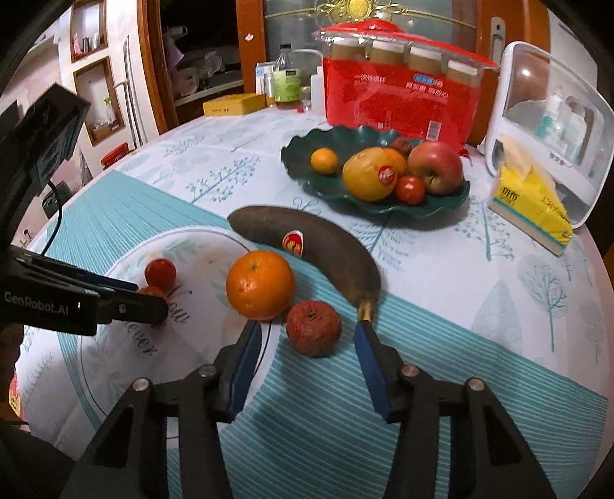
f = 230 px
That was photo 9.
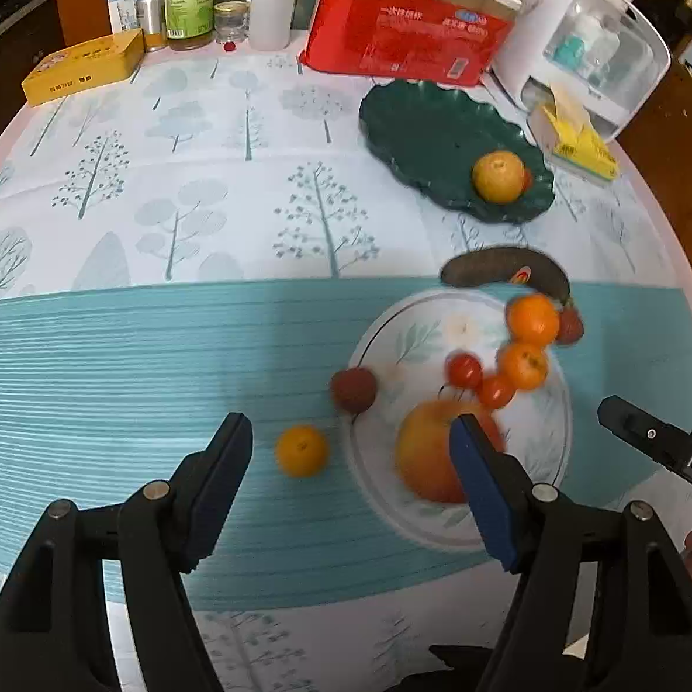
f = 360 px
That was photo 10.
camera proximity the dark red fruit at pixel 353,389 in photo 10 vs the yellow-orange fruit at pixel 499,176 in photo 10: dark red fruit
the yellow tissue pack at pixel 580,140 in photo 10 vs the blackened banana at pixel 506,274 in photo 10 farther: yellow tissue pack
